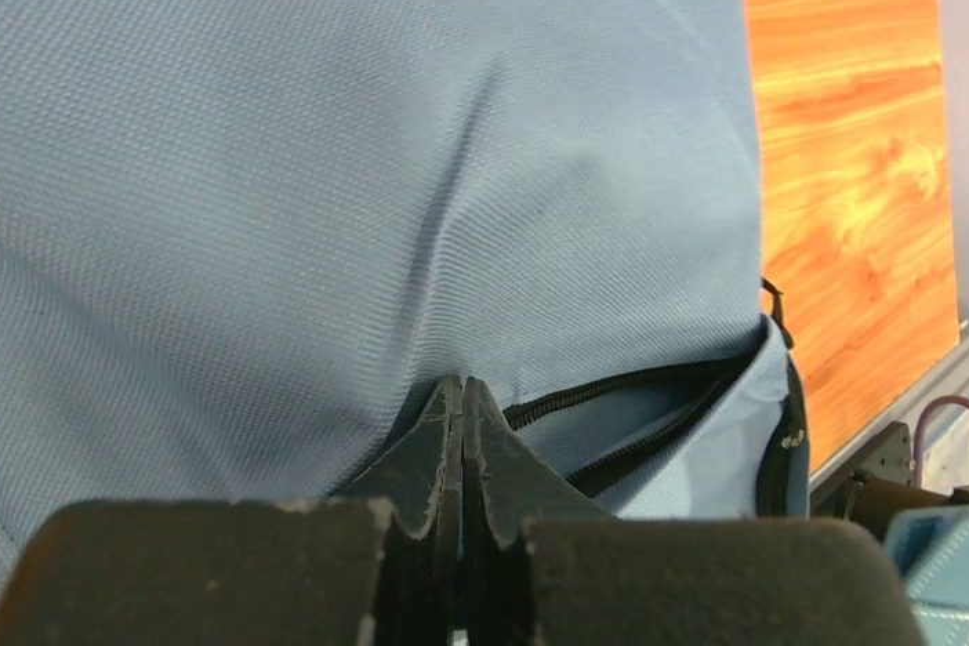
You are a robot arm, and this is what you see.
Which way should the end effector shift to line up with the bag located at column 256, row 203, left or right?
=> left
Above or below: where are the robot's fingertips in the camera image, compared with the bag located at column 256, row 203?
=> below
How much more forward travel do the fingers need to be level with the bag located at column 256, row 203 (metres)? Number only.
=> 0.010
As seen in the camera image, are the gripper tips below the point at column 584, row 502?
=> no
